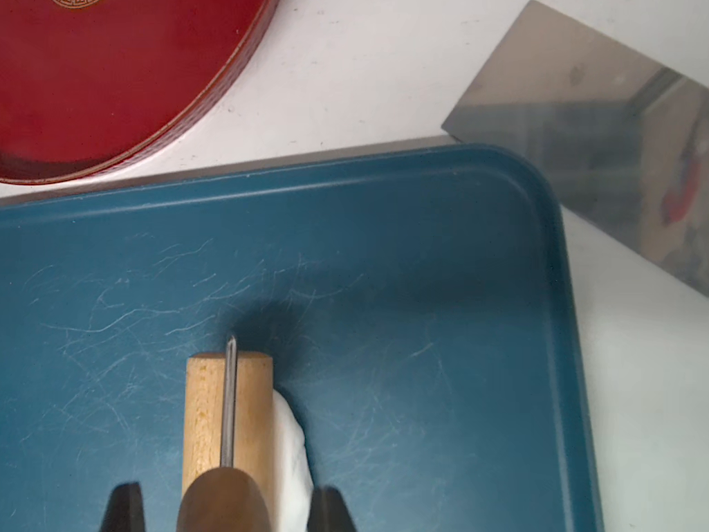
Depth estimate for point (x=166, y=26), please. I need it in meters.
Answer:
0.258 metres
Say which is more distant from the camera: point (x=189, y=387) or point (x=203, y=110).
Answer:
Point (x=203, y=110)
How far are point (x=166, y=26) and point (x=19, y=426) from each other, in meters?
Answer:
0.237 metres
How far does the camera sit from point (x=506, y=269), in meters?
Answer:
0.229 metres
how far away is point (x=607, y=123) from point (x=189, y=387)
I need it in meters.
Answer:
0.217 metres
Check whether the distance from the camera to point (x=19, y=426) exceeds 0.1 metres.
Answer:
Yep
